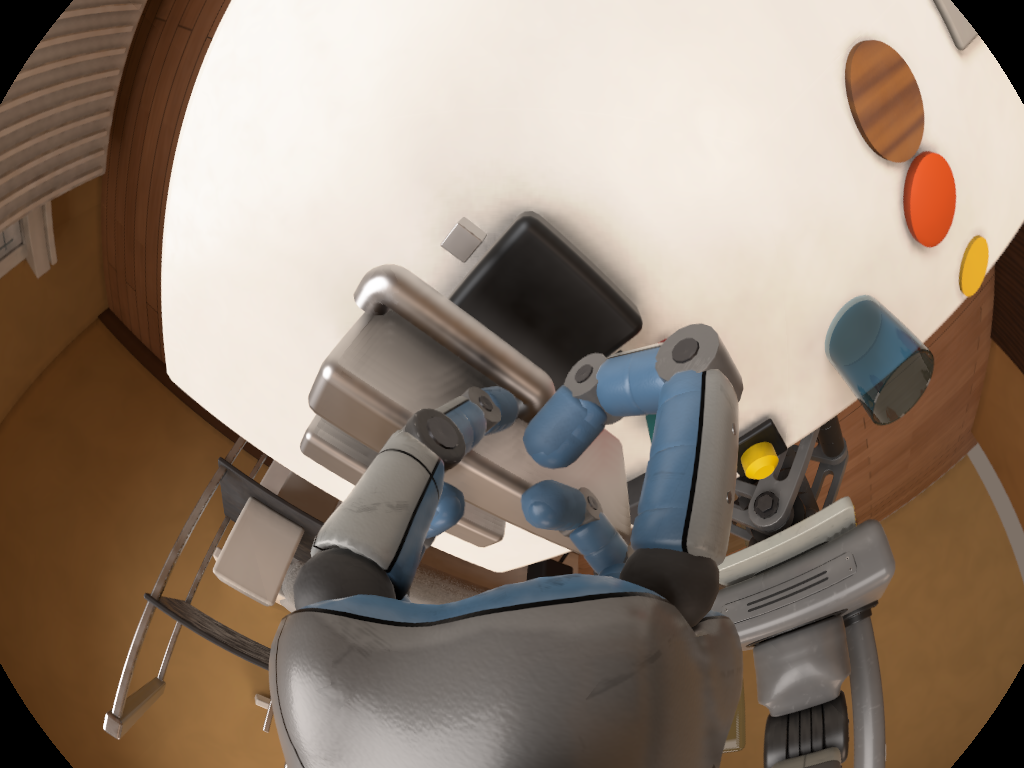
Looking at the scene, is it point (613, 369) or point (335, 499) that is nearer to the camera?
point (613, 369)

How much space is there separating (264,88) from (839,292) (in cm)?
43.6

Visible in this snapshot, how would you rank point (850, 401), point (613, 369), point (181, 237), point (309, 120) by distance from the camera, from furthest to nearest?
point (850, 401)
point (181, 237)
point (309, 120)
point (613, 369)

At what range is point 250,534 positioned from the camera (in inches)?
23.30

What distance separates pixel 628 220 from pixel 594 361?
5.54 inches

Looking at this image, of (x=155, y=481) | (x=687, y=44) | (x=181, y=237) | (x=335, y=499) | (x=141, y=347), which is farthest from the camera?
(x=141, y=347)

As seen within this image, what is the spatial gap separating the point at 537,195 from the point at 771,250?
15.7 cm

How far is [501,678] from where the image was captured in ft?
0.076

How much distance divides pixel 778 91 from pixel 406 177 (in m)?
0.232

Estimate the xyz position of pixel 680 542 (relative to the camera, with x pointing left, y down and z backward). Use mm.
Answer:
(-23, 22, -42)

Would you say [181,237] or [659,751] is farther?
[181,237]

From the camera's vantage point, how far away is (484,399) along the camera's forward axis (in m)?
0.105

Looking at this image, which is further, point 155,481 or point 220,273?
point 155,481

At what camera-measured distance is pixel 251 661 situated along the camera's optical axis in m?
0.387

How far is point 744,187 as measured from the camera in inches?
6.08

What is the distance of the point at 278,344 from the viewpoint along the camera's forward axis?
27.4cm

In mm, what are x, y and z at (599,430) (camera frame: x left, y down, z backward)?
(-22, 12, -86)

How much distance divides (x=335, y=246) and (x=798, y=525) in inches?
19.32

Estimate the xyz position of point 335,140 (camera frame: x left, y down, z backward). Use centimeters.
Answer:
(11.0, -15.1, -16.2)

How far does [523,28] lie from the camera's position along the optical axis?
0.381 feet

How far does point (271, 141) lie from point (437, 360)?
0.678 feet

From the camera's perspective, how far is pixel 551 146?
161mm

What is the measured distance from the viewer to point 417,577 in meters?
1.279
